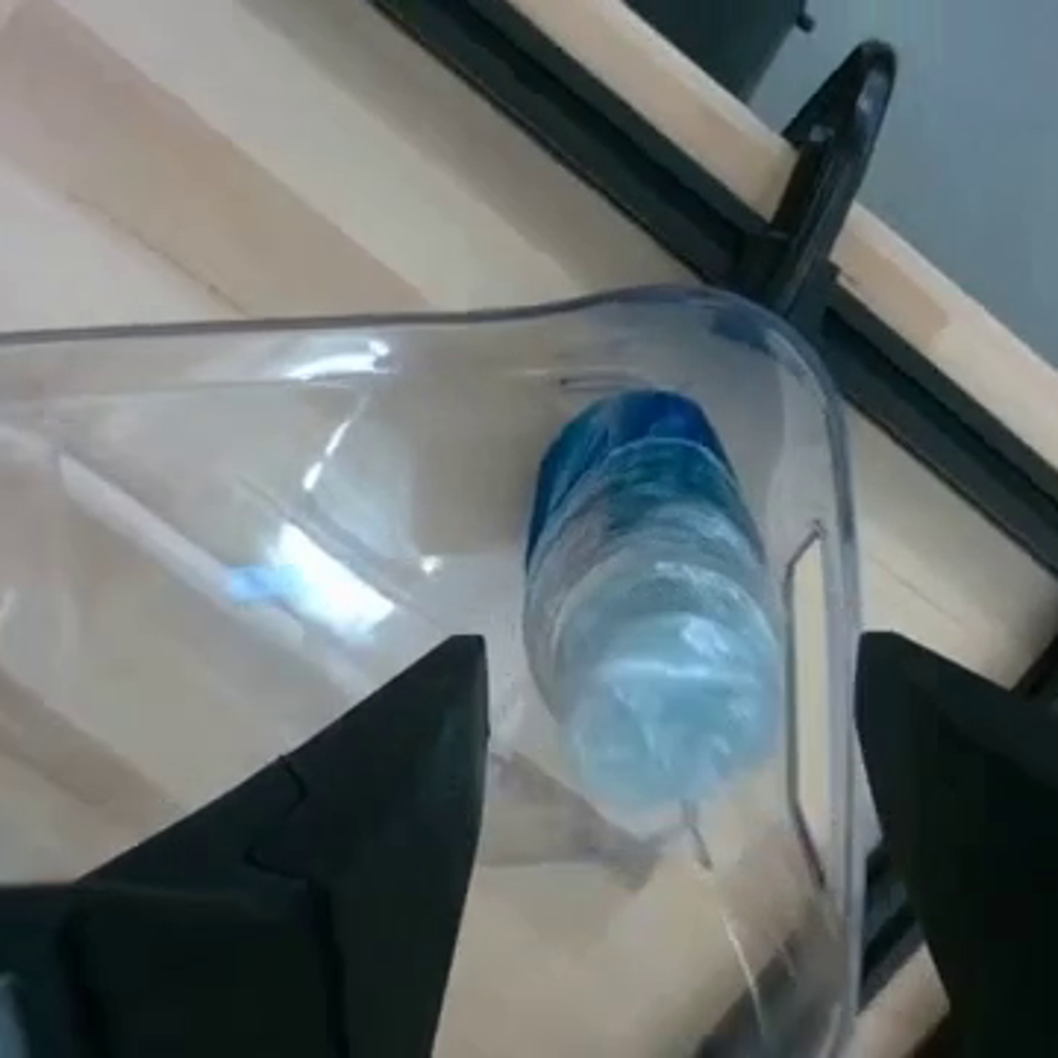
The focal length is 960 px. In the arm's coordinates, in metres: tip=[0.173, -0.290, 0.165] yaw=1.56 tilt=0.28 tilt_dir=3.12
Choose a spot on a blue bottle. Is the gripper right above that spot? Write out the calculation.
Blue bottle: pixel (653, 601)
Where the gripper would land: (694, 681)
Offset right in the picture ≈ -0.004 m
Offset up in the picture ≈ 0.009 m
Picture right, in the arm's axes = (cos(yaw), sin(yaw)) = (cos(1.56), sin(1.56)) = (0.011, 1.000)
Picture up, in the arm's axes = (-sin(yaw), cos(yaw)) = (-1.000, 0.011)
Move = offset right × picture right + offset up × picture up = -0.004 × (0.011, 1.000) + 0.009 × (-1.000, 0.011) = (-0.009, -0.004) m
Target = tip + move = (0.173, -0.290) + (-0.009, -0.004) = (0.164, -0.294) m
Length of the move = √((-0.009)² + (-0.004)²) = 0.010 m
Lined up (within 0.02 m)? 0.010 < 0.02, so yes
